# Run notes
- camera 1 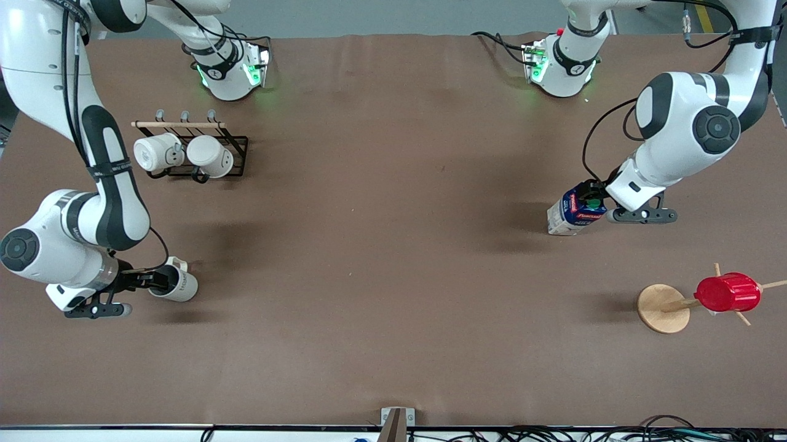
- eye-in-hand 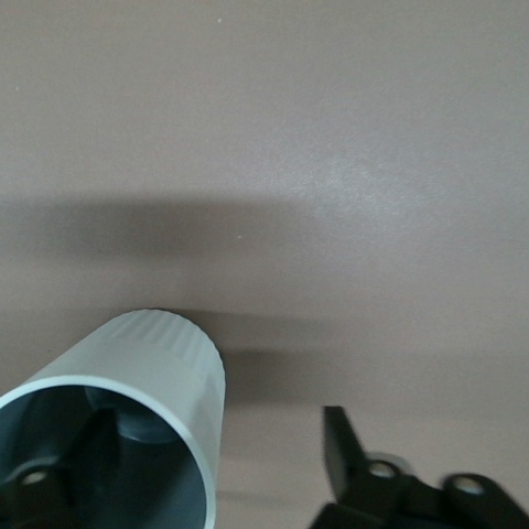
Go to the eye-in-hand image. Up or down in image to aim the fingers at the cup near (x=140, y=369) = up
